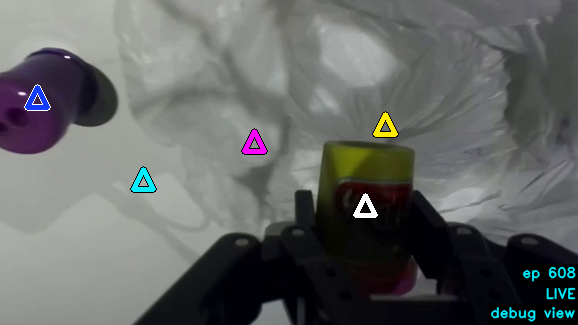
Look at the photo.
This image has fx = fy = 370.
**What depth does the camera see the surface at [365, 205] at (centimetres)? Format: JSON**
{"result_cm": 14.9}

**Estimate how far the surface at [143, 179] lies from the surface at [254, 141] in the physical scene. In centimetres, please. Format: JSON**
{"result_cm": 9.5}

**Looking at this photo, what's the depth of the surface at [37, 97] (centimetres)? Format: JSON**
{"result_cm": 19.5}

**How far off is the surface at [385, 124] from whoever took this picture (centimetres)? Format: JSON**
{"result_cm": 27.2}

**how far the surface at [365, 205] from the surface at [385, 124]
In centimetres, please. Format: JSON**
{"result_cm": 13.7}

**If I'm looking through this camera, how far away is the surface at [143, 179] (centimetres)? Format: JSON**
{"result_cm": 29.5}

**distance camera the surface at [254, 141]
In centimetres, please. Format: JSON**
{"result_cm": 28.0}

